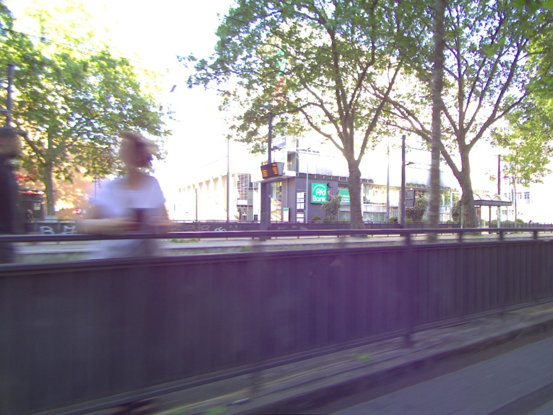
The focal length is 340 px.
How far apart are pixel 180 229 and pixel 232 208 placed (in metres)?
65.9

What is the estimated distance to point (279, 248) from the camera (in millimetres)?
12944

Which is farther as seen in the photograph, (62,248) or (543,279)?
(62,248)

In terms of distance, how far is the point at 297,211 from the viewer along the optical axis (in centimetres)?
3783

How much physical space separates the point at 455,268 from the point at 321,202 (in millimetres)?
36245

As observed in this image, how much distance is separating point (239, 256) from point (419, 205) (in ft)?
129

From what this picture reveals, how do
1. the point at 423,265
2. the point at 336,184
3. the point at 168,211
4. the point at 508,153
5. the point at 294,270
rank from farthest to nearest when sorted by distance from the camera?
the point at 336,184, the point at 508,153, the point at 294,270, the point at 423,265, the point at 168,211

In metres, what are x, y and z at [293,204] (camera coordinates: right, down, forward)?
(2.29, -0.42, 44.91)

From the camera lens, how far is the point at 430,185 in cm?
379

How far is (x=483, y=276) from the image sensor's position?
340cm

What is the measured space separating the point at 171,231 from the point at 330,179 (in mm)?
46906

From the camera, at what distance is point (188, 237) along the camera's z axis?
6.30ft

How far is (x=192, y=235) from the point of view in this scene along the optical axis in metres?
1.96

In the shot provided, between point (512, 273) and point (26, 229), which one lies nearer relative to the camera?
point (26, 229)

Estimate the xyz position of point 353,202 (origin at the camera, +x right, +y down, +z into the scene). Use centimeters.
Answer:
(431, -25, 1885)

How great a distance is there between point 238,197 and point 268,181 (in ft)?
160

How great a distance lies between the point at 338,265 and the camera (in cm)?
917

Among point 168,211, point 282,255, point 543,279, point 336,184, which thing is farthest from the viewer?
point 336,184

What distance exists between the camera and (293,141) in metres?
50.5

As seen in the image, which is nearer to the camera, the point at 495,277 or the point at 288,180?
the point at 495,277

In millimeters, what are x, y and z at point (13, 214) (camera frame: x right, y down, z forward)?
(-2448, 63, 3298)

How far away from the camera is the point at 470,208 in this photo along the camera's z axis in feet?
77.0

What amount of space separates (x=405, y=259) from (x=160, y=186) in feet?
6.62
